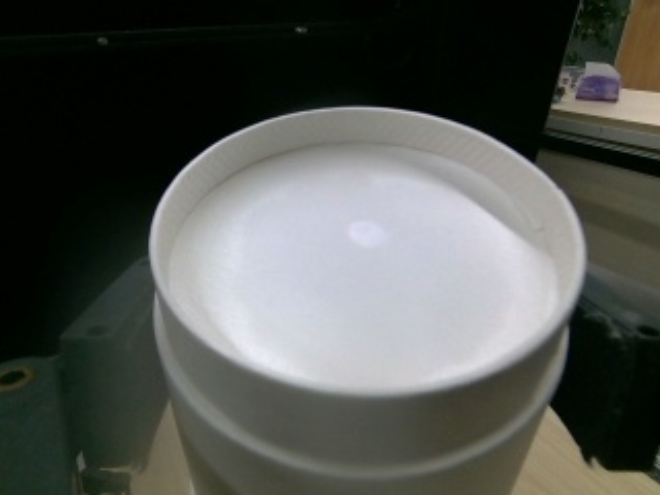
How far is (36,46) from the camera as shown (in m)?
0.927

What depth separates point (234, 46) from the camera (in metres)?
1.097

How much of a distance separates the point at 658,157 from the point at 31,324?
1.723 m

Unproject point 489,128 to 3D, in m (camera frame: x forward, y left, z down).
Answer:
(1.404, -0.490, -0.366)

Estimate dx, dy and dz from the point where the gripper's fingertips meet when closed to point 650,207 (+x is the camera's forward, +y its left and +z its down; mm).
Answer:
(1415, -1053, -142)

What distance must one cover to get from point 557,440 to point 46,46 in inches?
45.83

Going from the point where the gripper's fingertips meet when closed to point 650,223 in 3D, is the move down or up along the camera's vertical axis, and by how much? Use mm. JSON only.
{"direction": "up", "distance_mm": 88}

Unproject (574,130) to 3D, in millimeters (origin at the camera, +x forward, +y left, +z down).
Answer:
(1646, -873, -418)

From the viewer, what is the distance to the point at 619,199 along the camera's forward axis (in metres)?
1.602

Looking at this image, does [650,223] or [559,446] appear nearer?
[559,446]

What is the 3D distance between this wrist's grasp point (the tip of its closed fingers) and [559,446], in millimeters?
486

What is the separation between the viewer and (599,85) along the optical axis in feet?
6.292

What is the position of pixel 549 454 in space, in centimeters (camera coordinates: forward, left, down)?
(47.4, -22.7, 21.5)

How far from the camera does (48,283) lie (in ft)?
3.841

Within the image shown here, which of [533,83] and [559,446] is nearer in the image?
[559,446]

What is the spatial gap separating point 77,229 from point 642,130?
1748mm

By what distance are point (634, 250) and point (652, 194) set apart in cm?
20.3

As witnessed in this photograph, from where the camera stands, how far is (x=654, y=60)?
4012 millimetres

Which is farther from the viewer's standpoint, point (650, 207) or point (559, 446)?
point (650, 207)

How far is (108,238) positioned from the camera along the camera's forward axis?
45.61 inches

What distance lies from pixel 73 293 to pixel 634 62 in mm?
4855

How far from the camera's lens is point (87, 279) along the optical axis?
3.929ft

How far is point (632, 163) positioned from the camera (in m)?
1.174

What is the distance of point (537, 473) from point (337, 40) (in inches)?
43.50
